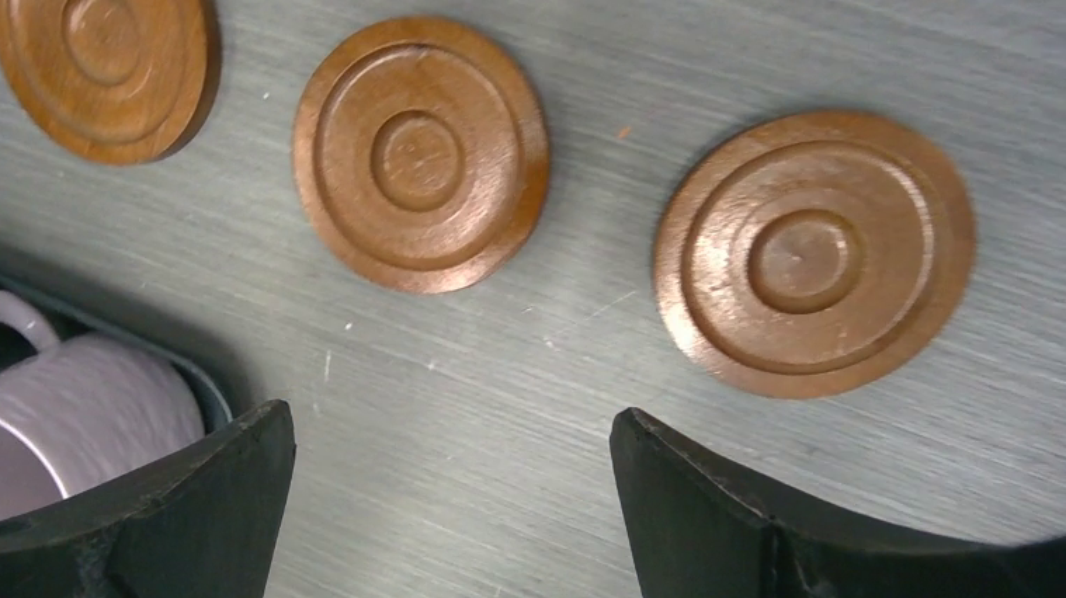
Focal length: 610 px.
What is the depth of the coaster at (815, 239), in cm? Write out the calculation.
Real size ≈ 10.7 cm
Edge pixels: (781, 120), (848, 390)
Size in the image = sqrt((848 - 781)^2 + (390 - 120)^2) = 278 px
Depth = focal length * real size / size in the image = 610 * 10.7 / 278 = 23.5 cm
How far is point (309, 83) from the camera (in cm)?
24.7
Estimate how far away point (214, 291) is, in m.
0.301
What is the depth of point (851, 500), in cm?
26.2
